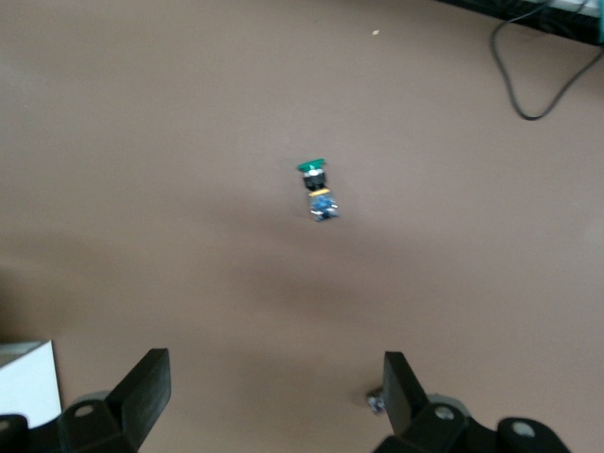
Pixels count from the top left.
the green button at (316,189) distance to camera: 47.2 cm
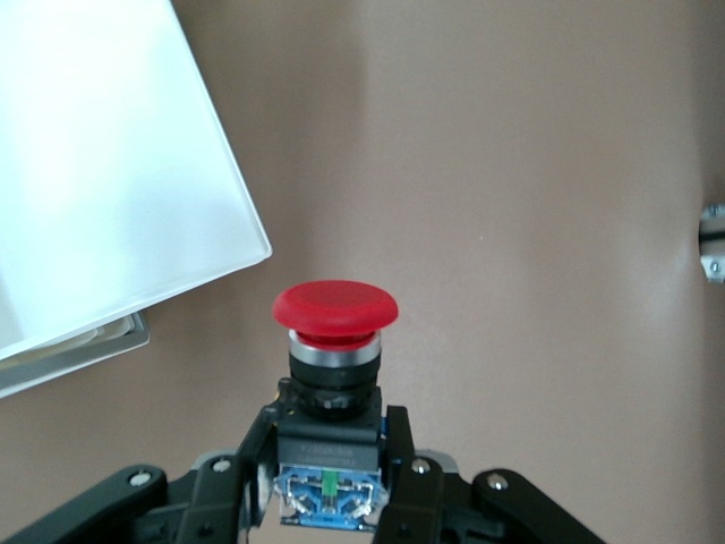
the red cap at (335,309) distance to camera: 12.9 cm
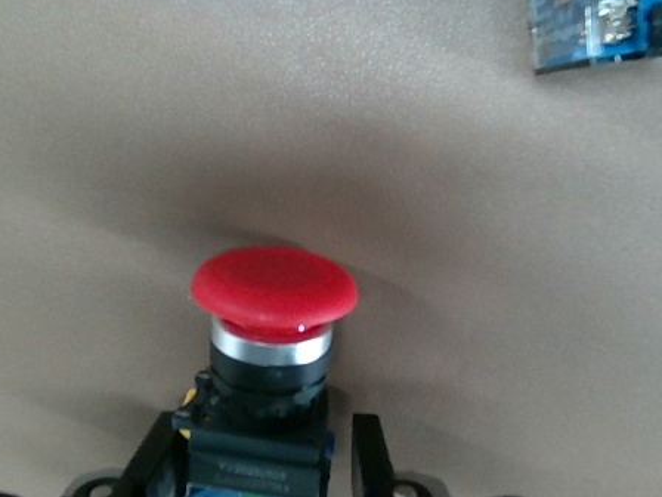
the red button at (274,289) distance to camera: 12.9 cm
